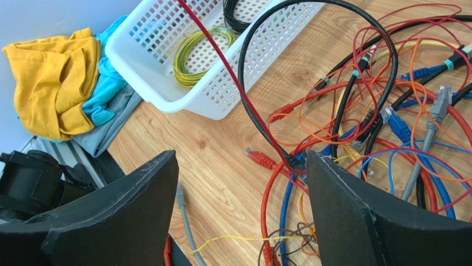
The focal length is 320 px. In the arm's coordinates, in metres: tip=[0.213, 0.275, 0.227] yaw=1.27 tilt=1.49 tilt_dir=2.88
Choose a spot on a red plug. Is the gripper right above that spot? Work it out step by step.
Red plug: pixel (256, 155)
Where the gripper would land: (343, 252)
Gap right in the picture ≈ -0.083 m
Gap up in the picture ≈ 0.119 m
Picture right, in the arm's axes = (cos(yaw), sin(yaw)) = (cos(1.27), sin(1.27)) = (0.296, 0.955)
Picture up, in the arm's axes = (-sin(yaw), cos(yaw)) = (-0.955, 0.296)
Move = gap right × picture right + gap up × picture up = -0.083 × (0.296, 0.955) + 0.119 × (-0.955, 0.296) = (-0.138, -0.044) m
New position = tip + move = (0.213, 0.275) + (-0.138, -0.044) = (0.075, 0.231) m
Distance to move = √((-0.138)² + (-0.044)²) = 0.145 m
Lined up (within 0.02 m)? 0.145 ≥ 0.02, so no
